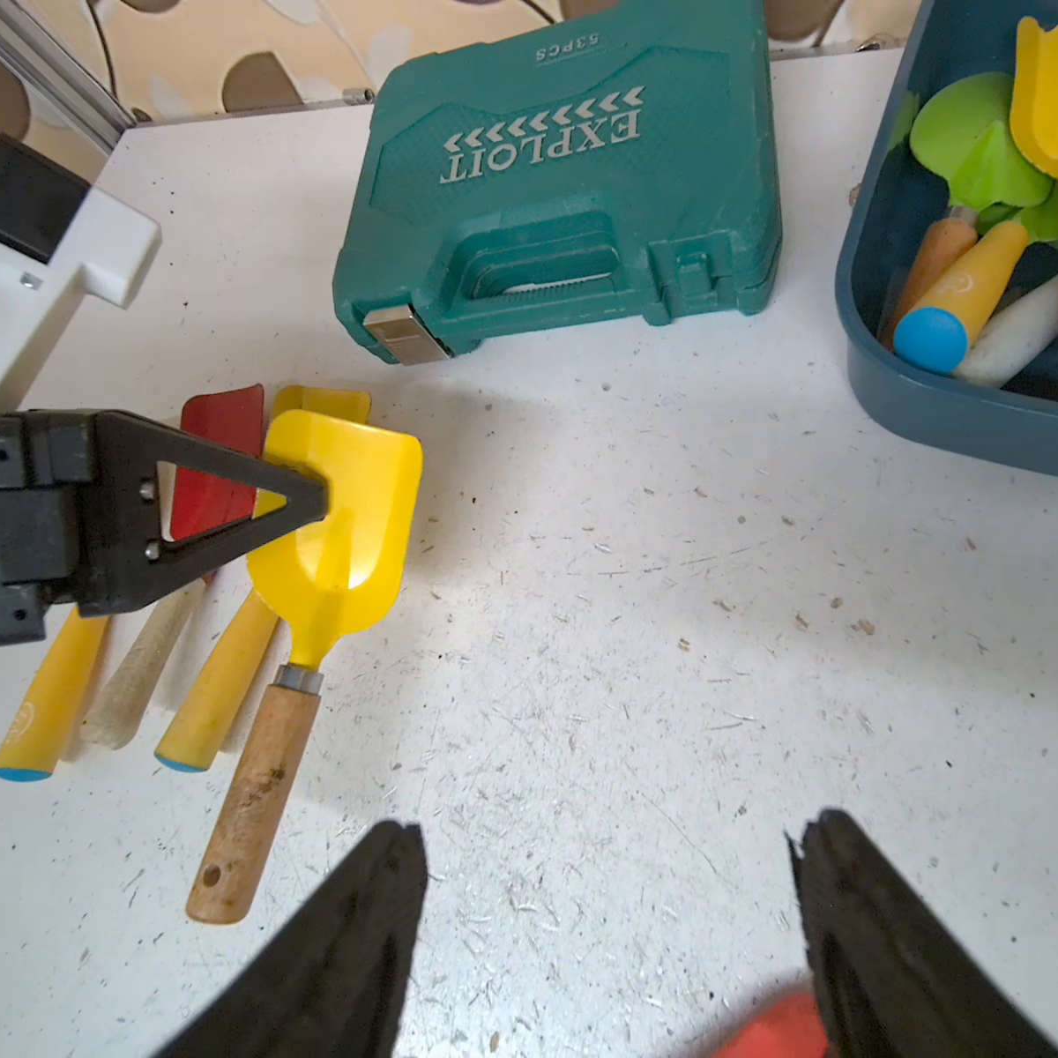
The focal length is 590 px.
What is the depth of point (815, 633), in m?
0.257
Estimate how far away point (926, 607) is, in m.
0.249
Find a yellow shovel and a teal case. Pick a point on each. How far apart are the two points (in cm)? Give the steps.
Yellow shovel: at (328, 575), depth ~ 26.4 cm
Teal case: at (569, 189), depth ~ 30.4 cm
Difference across the image ~ 20.9 cm
Depth difference = 30.4 - 26.4 = 4.0 cm
Straight-line distance = sqrt(difference across the image**2 + depth difference**2) = sqrt(20.9**2 + 4.0**2) = 21.3 cm
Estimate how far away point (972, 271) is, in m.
0.229
